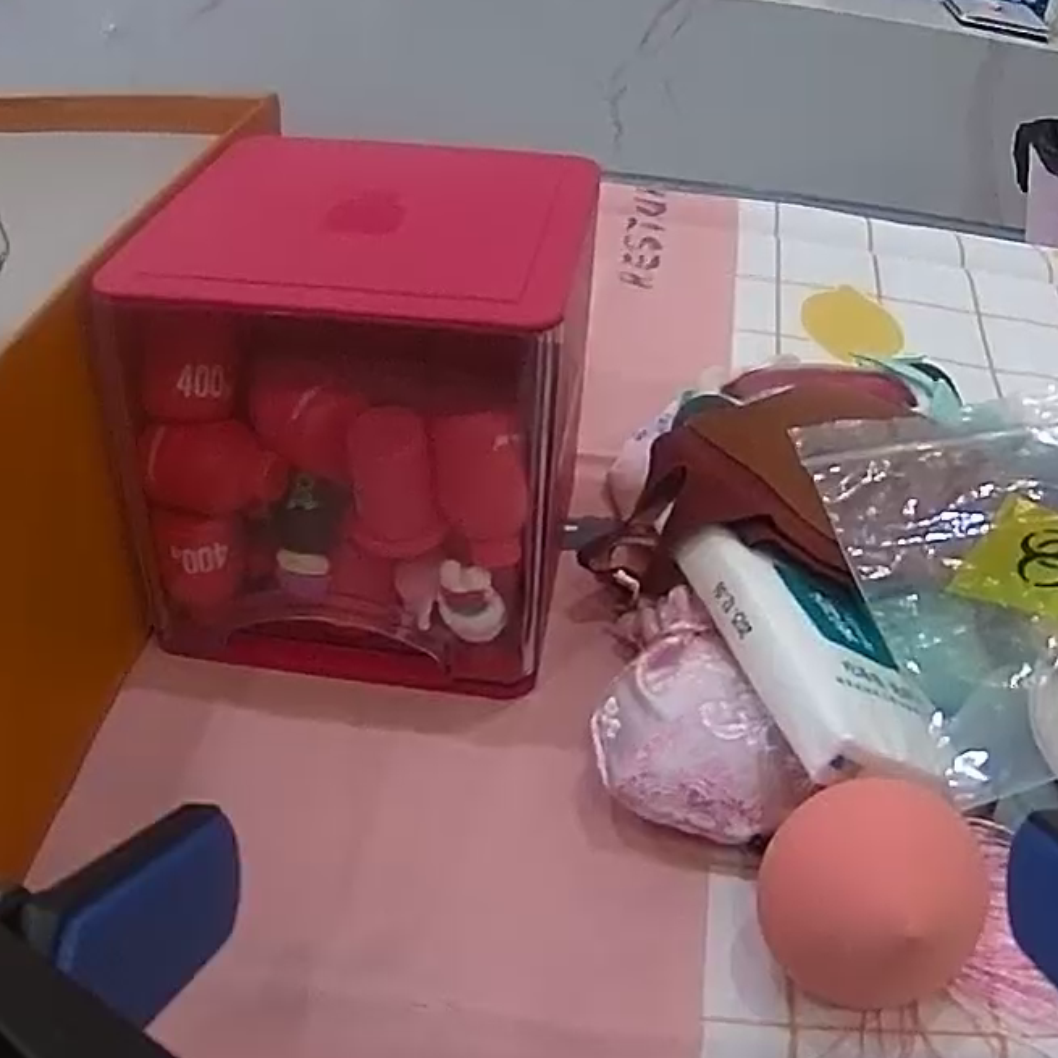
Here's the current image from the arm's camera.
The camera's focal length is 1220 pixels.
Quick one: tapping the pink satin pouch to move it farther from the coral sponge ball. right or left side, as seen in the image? right
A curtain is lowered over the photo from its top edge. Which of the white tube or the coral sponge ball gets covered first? the white tube
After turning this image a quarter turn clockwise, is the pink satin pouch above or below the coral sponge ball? above
